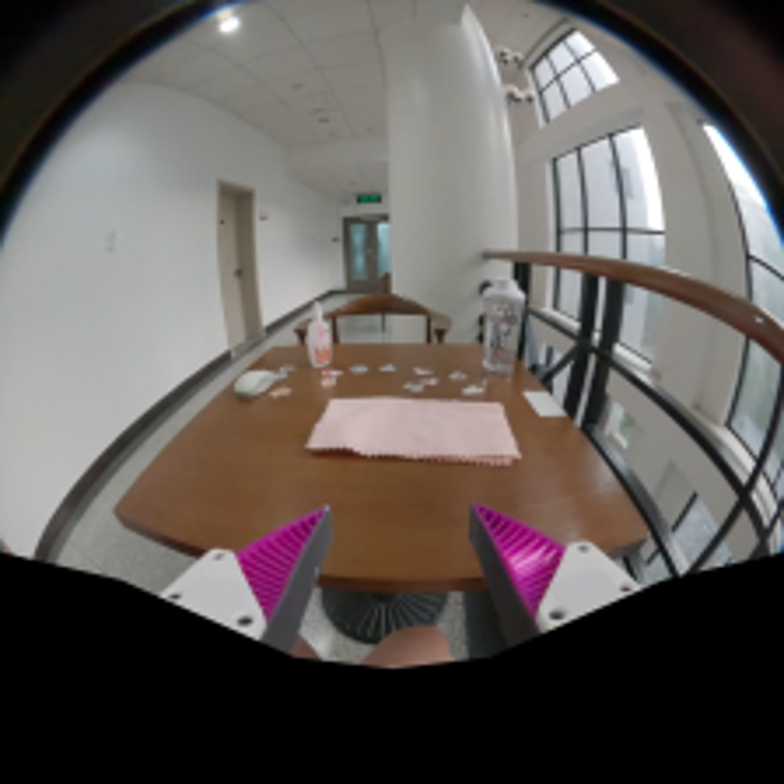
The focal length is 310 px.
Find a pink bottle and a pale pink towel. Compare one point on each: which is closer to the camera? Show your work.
Pink bottle: pixel (323, 341), depth ≈ 69.7 cm
Pale pink towel: pixel (414, 428), depth ≈ 46.1 cm
Compare the depths: 46.1 < 69.7
Closer: pale pink towel
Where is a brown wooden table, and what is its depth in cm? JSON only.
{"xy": [246, 491], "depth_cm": 33.8}
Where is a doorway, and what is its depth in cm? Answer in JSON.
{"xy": [365, 253], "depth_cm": 709.7}
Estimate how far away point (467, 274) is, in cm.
163.9
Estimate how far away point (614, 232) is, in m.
3.498
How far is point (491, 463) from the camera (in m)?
0.385
